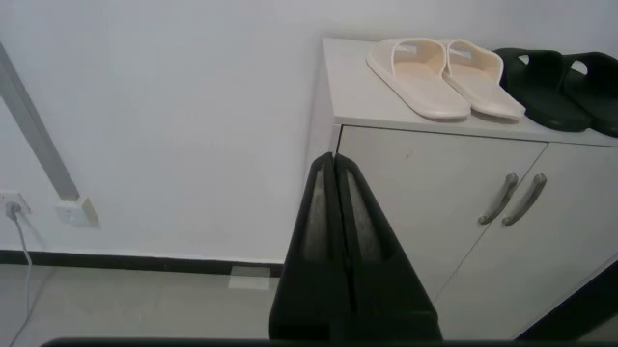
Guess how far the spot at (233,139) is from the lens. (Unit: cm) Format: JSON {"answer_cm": 56.3}
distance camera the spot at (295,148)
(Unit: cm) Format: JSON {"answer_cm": 57.9}
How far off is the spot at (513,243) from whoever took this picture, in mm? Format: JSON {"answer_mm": 410}
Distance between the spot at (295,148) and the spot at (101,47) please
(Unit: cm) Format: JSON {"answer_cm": 33.6}
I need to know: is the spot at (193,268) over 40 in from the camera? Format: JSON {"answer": false}
